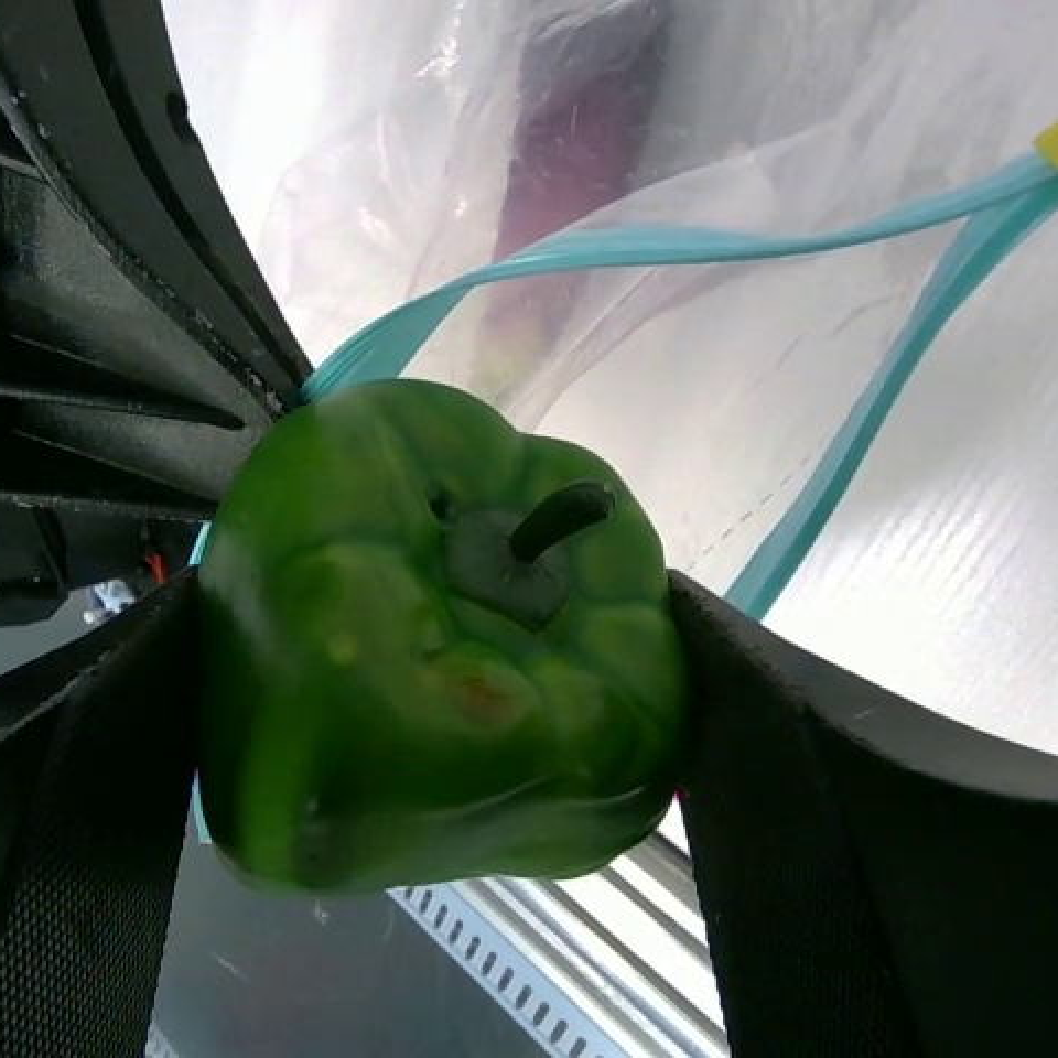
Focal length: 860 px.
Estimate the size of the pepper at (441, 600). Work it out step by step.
Physical size ≈ 7.7 cm
Opposite edges: (441, 386), (441, 880)
Apparent size = 880 - 386 = 494 px
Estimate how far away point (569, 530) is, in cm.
12.9
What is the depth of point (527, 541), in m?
0.129
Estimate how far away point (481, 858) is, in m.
0.122
